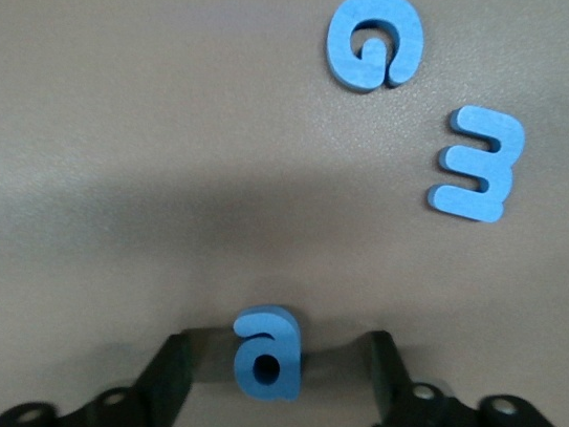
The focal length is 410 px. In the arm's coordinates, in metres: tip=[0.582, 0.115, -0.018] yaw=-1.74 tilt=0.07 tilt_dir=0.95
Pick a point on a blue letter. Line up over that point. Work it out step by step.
Blue letter: at (268, 351)
Where the gripper would land: (280, 347)
Offset right in the picture ~ -0.002 m
Offset up in the picture ~ 0.009 m
Picture right, in the arm's axes = (cos(yaw), sin(yaw)) = (cos(-1.74), sin(-1.74)) = (-0.168, -0.986)
Picture up, in the arm's axes = (-sin(yaw), cos(yaw)) = (0.986, -0.168)
Move = offset right * picture right + offset up * picture up = -0.002 * (-0.168, -0.986) + 0.009 * (0.986, -0.168) = (0.009, 0.000) m
Goal = tip + move = (0.582, 0.115) + (0.009, 0.000) = (0.591, 0.115) m
Distance to move = sqrt(0.009**2 + 0.000**2) = 0.009 m
Lined up before the move (within 0.02 m)? 0.009 < 0.02, so yes
